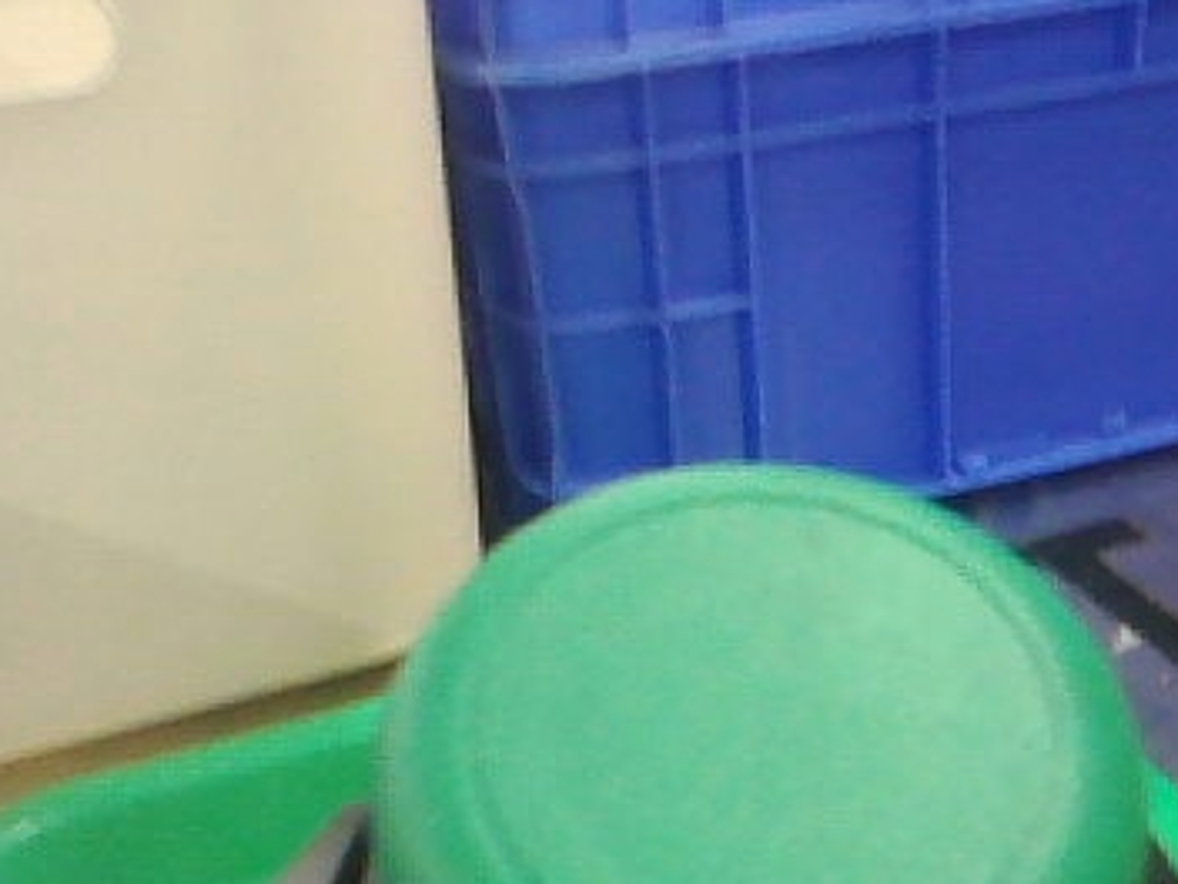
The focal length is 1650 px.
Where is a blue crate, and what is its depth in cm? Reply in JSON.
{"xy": [975, 246], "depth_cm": 53.0}
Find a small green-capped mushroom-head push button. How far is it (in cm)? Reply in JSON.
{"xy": [758, 795], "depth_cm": 7.6}
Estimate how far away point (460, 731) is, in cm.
7.8
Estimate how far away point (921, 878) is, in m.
0.073
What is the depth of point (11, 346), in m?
0.406
